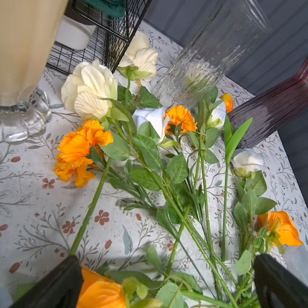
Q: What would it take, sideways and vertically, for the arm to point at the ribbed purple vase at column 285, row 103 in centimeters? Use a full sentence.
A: In the wrist camera view, aligning the jaws with the ribbed purple vase at column 285, row 103 takes a move of 23.2 centimeters to the right and 2.4 centimeters up.
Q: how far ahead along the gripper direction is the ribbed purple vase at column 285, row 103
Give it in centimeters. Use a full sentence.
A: Only counting the approach direction, the ribbed purple vase at column 285, row 103 is forward of the fingertip plane by 29.8 centimeters.
